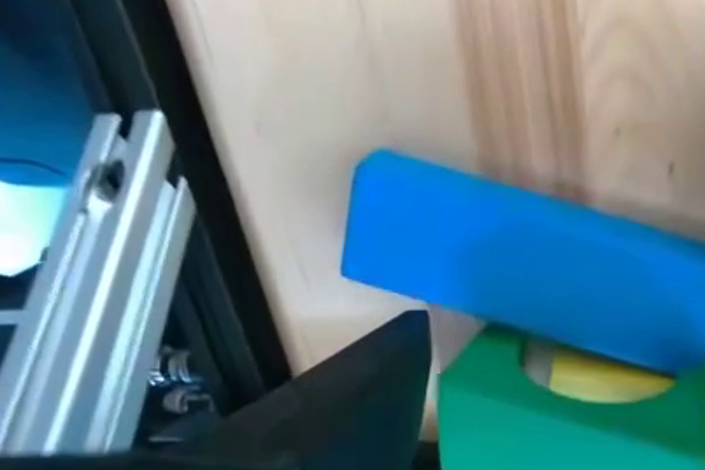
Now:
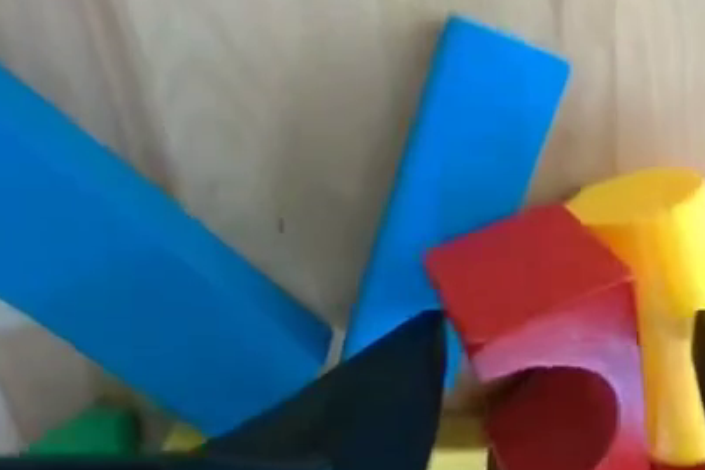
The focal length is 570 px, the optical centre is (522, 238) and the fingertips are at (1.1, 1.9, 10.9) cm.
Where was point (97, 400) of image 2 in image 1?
[484, 329]
